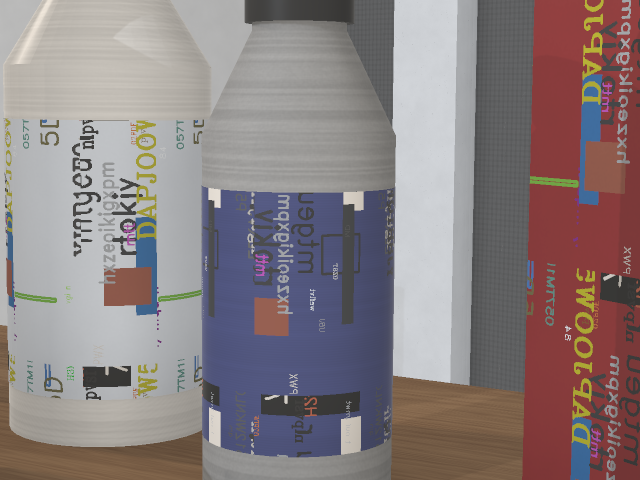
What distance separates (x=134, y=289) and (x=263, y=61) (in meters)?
0.096

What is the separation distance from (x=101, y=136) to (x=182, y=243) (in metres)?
0.043

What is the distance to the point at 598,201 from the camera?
326mm

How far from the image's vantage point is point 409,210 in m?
3.070

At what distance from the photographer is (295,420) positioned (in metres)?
0.340

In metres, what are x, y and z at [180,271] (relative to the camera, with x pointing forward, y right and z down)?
(0.411, -0.044, 0.010)

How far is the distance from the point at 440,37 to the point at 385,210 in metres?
2.692

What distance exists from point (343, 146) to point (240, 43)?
3.023m

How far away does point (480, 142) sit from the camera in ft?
10.105

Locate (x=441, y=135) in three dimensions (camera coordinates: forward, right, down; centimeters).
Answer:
(301.0, 28.1, -24.2)

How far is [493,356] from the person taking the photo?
10.173ft

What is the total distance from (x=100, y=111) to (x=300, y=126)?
87mm

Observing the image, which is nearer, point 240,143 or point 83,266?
point 240,143

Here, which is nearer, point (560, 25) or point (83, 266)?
point (560, 25)

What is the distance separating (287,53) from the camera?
1.117ft

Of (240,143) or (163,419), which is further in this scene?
(163,419)

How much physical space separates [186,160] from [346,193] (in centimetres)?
8.8

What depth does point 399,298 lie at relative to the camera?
3.105 metres

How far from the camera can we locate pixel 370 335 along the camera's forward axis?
13.65 inches

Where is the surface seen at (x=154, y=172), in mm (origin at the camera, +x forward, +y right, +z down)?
(401, -51, -21)

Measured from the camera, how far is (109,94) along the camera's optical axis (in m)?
0.394
